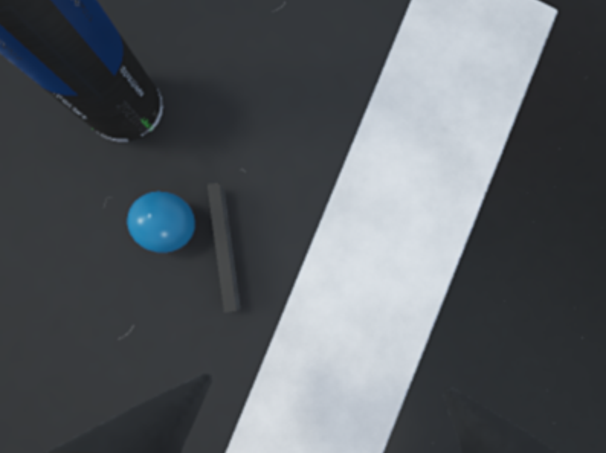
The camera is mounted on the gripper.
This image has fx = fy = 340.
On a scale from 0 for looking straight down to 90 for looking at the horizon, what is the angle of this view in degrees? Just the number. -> 11
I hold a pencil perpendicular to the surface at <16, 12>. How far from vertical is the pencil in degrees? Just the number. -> 90
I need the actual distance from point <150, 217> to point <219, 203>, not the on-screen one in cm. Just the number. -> 4.4
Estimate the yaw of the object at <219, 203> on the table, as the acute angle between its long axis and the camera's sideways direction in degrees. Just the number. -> 81
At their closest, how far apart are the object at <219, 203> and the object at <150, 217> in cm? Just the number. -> 1.1
